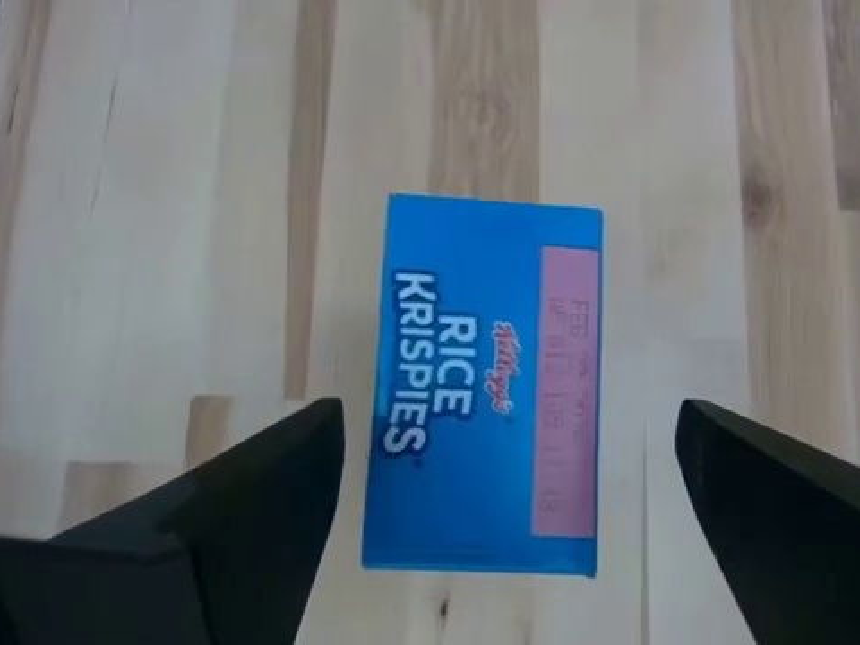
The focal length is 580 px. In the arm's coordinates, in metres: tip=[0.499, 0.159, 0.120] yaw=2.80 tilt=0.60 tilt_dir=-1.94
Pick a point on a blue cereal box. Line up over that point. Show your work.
Blue cereal box: at (482, 450)
Going straight down, the gripper lands at: (512, 426)
Offset right in the image ~ -0.006 m
Offset up in the image ~ -0.005 m
Image right, in the arm's axes = (cos(yaw), sin(yaw)) = (cos(2.80), sin(2.80)) = (-0.942, 0.335)
Image up, in the arm's axes = (-sin(yaw), cos(yaw)) = (-0.335, -0.942)
Move = offset right * image right + offset up * image up = -0.006 * (-0.942, 0.335) + (-0.005) * (-0.335, -0.942) = (0.007, 0.003) m
Target = tip + move = (0.499, 0.159) + (0.007, 0.003) = (0.506, 0.162) m
Length of the move = sqrt(0.007**2 + 0.003**2) = 0.008 m
Lined up before moving (within 0.02 m)? 0.008 < 0.02, so yes
